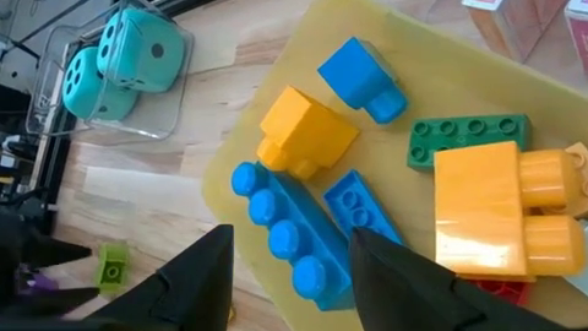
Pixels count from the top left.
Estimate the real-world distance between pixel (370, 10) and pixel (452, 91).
Roughly 7.8 cm in a straight line.
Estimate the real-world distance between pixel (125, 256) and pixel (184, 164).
Roughly 15.4 cm in a straight line.
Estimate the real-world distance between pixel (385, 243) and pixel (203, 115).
Roughly 39.1 cm in a straight line.
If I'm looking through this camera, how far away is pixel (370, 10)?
It's about 26.4 cm away.
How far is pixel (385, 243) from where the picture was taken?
The depth is 9.4 cm.
